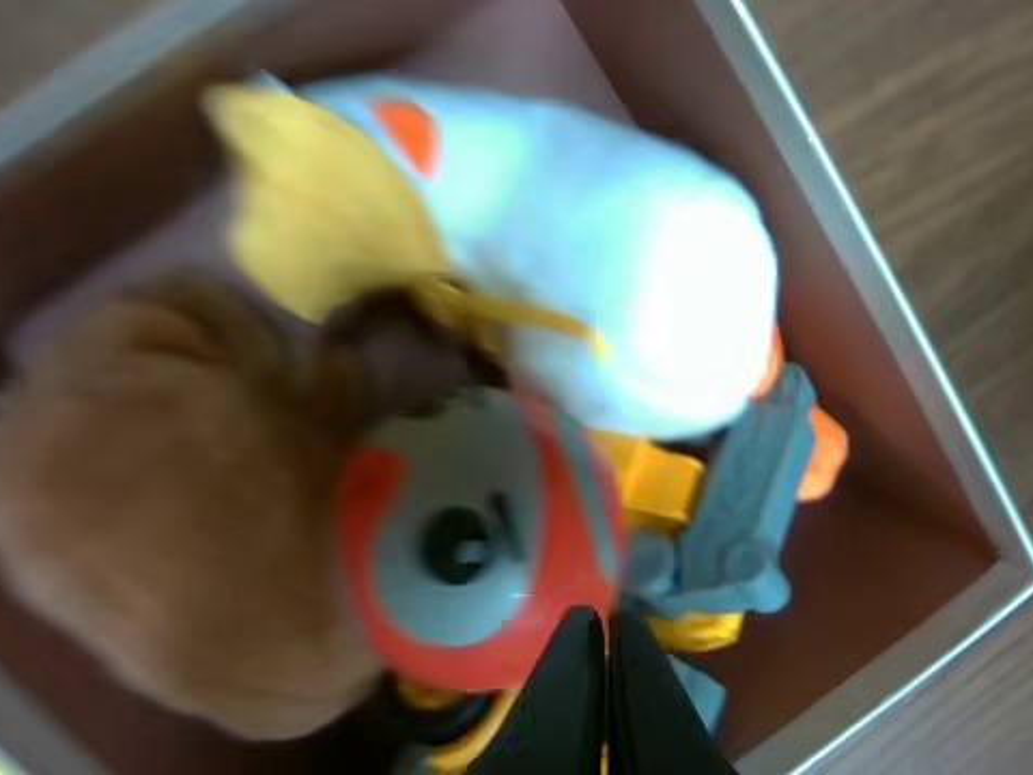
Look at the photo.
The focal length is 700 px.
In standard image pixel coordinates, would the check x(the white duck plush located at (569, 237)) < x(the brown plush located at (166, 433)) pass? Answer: no
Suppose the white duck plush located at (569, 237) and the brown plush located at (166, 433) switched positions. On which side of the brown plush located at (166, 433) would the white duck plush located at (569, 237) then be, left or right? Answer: left
